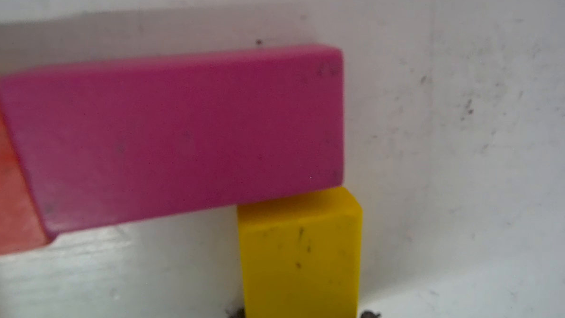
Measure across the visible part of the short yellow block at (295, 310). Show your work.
True size ~ 2.7 cm
Edge pixels: (245, 310), (357, 310)
Size in the image = 357 - 245 = 112 px
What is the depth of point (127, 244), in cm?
7.0
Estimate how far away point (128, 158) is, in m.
0.05
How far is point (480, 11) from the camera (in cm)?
7.2
